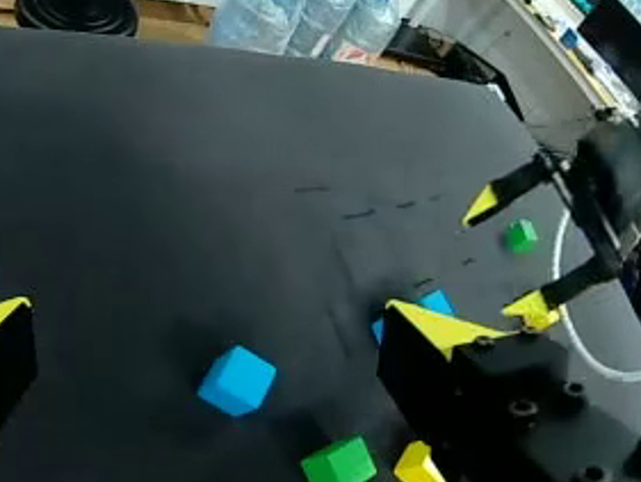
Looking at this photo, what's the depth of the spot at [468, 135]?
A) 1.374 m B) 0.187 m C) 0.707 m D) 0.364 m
C
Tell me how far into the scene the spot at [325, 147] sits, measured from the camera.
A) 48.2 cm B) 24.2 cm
A
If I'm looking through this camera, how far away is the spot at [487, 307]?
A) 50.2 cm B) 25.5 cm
A
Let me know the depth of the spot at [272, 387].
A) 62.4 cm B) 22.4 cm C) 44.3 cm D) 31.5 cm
D
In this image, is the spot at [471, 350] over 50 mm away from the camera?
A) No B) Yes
B
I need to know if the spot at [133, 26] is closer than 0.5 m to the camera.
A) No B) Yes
A
